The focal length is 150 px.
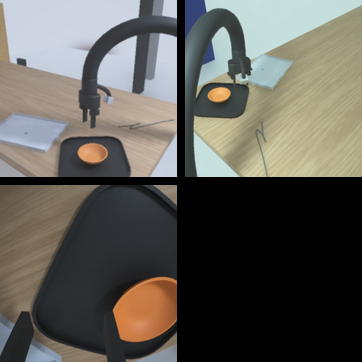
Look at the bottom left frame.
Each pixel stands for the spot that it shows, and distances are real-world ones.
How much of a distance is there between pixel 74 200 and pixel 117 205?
1.47 inches

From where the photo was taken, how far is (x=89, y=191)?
0.114 meters

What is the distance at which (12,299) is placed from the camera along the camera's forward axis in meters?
0.156

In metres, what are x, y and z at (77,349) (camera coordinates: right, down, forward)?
(-0.015, 0.111, 0.200)

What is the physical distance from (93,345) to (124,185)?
0.640 ft

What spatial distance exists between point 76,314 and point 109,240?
89mm

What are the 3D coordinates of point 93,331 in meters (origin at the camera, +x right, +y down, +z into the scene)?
(0.007, 0.073, 0.179)

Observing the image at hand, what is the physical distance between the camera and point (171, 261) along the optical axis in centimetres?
14.4

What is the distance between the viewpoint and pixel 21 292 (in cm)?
15.2

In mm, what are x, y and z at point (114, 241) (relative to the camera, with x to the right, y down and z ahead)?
(24, -29, 132)

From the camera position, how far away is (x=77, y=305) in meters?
0.160

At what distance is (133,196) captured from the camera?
0.376ft

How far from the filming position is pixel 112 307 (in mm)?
164

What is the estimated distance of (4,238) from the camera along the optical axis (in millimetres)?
125

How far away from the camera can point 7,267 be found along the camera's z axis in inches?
5.45
